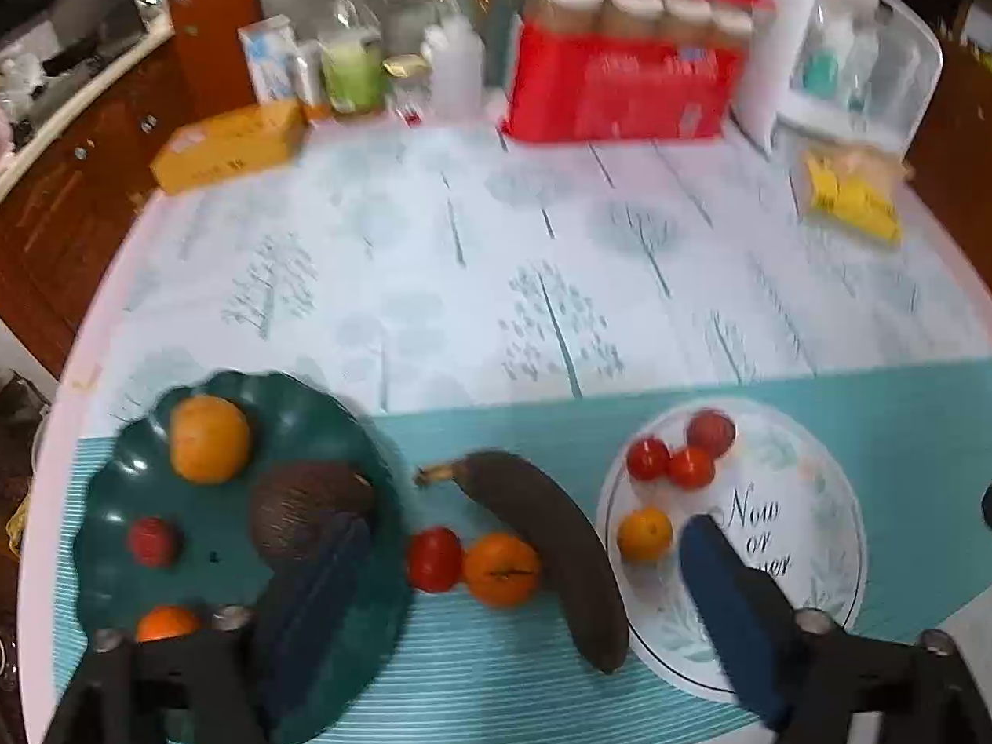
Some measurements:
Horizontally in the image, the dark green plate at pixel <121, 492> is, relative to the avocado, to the left.
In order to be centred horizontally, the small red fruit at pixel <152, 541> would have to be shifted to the right.
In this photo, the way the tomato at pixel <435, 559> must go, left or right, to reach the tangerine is left.
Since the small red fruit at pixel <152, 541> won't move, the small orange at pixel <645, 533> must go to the left in the image to meet it.
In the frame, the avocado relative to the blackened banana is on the left.
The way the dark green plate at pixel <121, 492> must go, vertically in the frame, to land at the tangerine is down.
